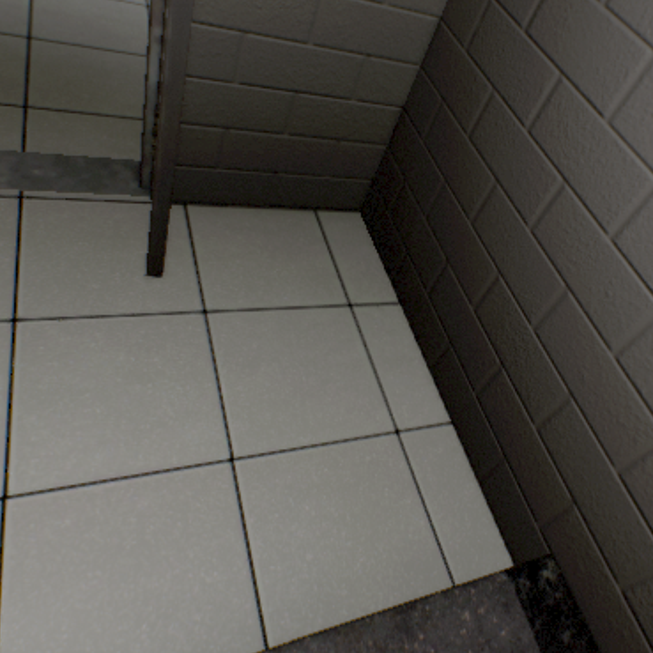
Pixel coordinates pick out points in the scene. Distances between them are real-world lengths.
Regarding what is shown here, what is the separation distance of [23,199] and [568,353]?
1732 mm

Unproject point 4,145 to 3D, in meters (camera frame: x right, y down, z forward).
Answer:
(-1.09, -0.63, 2.04)

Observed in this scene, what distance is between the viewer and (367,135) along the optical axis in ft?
6.72

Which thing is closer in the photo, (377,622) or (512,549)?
(377,622)

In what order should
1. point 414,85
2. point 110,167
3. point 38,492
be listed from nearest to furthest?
point 38,492 → point 414,85 → point 110,167

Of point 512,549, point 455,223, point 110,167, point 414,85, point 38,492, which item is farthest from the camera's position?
point 110,167

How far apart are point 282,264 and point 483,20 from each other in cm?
103

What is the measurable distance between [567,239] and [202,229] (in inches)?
50.0

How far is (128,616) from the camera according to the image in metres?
1.30

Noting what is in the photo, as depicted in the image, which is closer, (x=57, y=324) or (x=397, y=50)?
(x=57, y=324)

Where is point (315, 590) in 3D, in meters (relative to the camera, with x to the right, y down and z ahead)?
(-0.02, 0.63, 1.42)

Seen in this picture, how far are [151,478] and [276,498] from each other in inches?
12.4

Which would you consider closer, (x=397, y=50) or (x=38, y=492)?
(x=38, y=492)

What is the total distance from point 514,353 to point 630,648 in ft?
2.35

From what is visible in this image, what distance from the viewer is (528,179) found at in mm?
1415

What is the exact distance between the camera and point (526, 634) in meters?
1.29

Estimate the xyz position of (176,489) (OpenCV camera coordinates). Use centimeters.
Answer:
(-36, 40, 148)

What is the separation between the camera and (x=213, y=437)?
5.21ft

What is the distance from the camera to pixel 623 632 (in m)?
1.24

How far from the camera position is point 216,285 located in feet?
6.28

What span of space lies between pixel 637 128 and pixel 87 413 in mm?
1475

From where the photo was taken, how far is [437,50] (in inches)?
69.2

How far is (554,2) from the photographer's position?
128 cm
